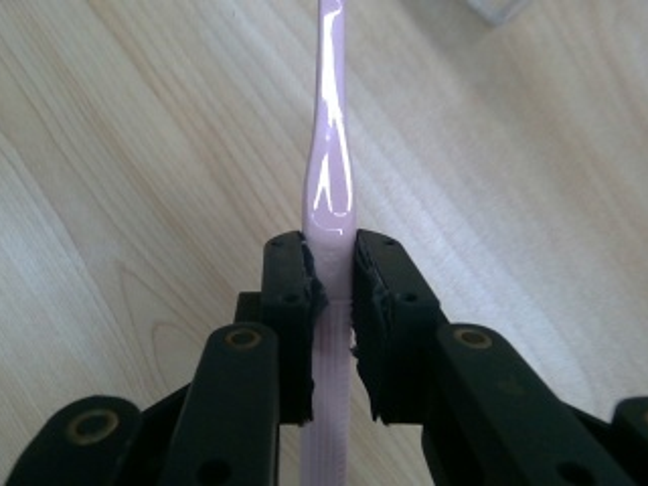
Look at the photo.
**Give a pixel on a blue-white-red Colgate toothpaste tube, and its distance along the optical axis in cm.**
Not in this picture

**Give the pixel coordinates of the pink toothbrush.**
x=327, y=183

